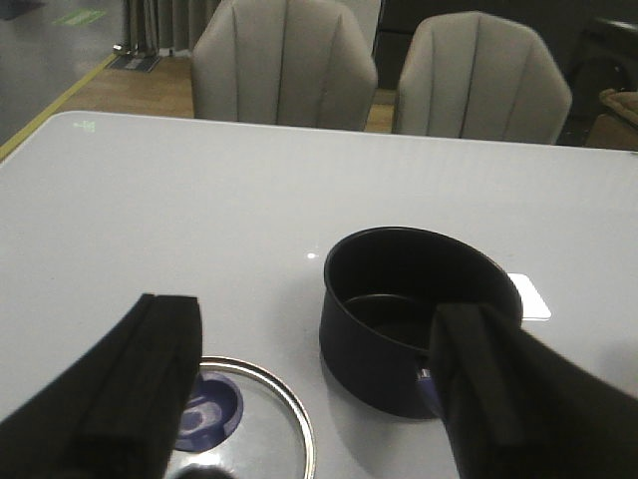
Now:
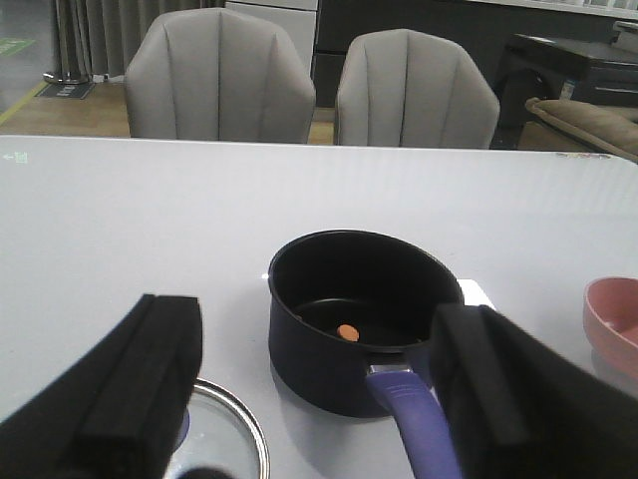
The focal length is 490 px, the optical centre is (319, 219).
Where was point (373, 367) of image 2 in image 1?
[424, 371]
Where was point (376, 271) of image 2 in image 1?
[431, 271]
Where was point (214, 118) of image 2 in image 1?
[274, 100]
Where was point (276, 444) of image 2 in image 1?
[323, 436]
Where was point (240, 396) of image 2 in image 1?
[290, 385]
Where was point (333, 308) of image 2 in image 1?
[384, 304]
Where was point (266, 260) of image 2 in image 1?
[322, 251]
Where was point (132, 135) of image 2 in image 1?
[194, 112]
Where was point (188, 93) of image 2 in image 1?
[251, 73]
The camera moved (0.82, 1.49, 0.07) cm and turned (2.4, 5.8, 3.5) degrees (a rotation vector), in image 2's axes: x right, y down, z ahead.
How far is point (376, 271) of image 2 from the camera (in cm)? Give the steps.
Same point in image 1: (431, 271)
Lens distortion: small
Corrected for the turn = (431, 271) rotated by (-2.4, -5.8, -3.5) degrees = (384, 285)
Parallax in y = 285 - 271 = 14 px
Pixels from centre = 285 - 219 = 66 px
Depth = (focal length * move down - pixels from centre * move ahead) / parallax = (490 * 1.49 - 66 * 0.07) / 14 = (730.1 - 4.62) / 14 = 725.48 / 14 = 51.8 cm
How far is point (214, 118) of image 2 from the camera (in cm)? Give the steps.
Same point in image 1: (274, 100)
Lens distortion: small
Corrected for the turn = (274, 100) rotated by (-2.4, -5.8, -3.5) degrees = (217, 124)
Parallax in y = 124 - 118 = 6 px, too small to triangulate
Depth by eye ~ 122.0 cm
